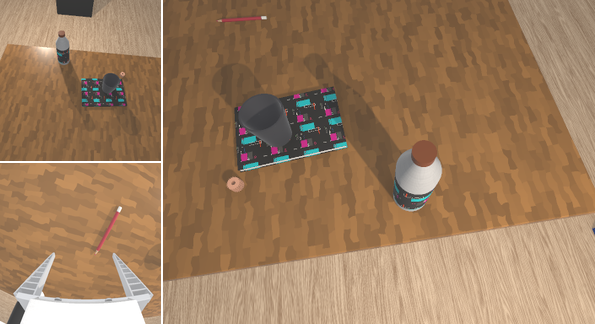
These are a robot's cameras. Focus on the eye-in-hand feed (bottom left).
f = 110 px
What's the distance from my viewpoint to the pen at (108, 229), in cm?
22.5 cm.
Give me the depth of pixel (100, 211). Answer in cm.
21.6 cm.
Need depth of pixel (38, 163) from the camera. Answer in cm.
17.3 cm.
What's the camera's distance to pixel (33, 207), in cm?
21.3 cm.
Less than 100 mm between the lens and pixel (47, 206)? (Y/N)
N.
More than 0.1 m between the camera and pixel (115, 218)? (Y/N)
Y.
